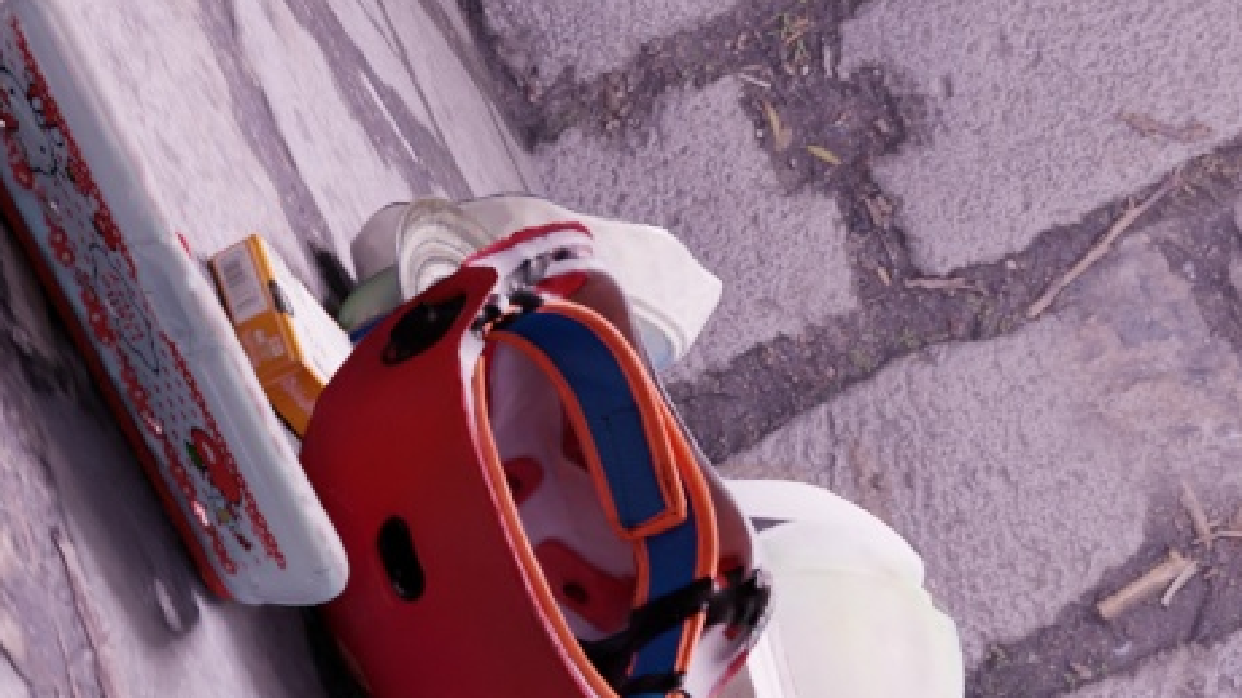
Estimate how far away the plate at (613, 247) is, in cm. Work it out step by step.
Edge pixels: (349, 252), (721, 299)
True size ≈ 20.8 cm
Size in the image = sqrt((721 - 349)^2 + (299 - 252)^2) = 375 px
Focal length ≈ 2470 px
Depth = focal length * true size / size in the image = 2470 * 20.8 / 375 = 137.0 cm
